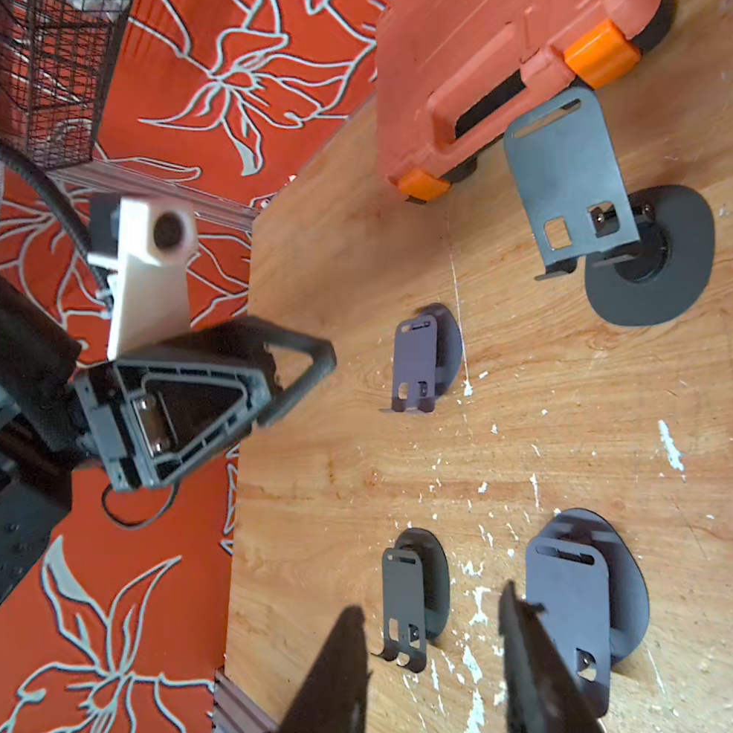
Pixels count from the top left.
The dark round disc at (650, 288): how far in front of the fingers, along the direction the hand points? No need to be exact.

23 centimetres

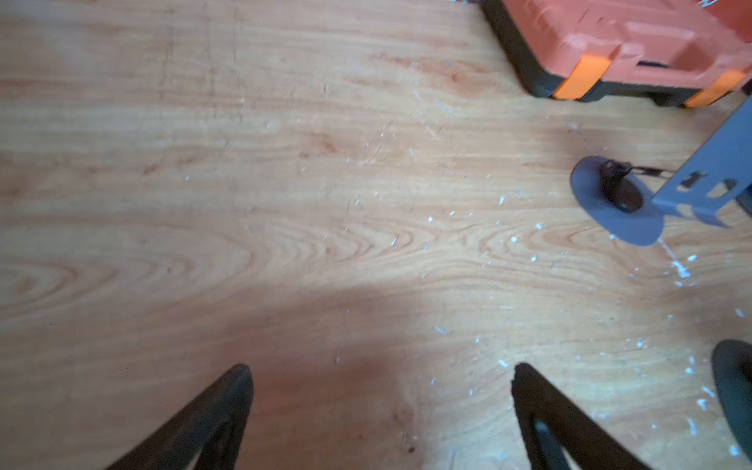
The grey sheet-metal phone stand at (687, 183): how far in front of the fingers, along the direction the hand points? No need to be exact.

11 centimetres

